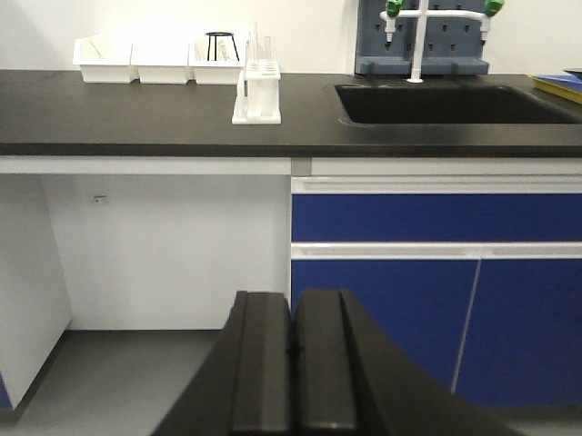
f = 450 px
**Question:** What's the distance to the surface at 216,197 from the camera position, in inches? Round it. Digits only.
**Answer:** 49

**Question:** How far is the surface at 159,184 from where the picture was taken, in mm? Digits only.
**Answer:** 1239

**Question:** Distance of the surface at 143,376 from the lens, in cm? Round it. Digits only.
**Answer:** 130

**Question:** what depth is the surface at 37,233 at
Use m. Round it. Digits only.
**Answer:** 1.21

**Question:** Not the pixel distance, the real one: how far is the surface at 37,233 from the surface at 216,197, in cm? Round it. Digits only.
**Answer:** 48

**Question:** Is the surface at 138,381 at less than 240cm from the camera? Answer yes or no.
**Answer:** yes

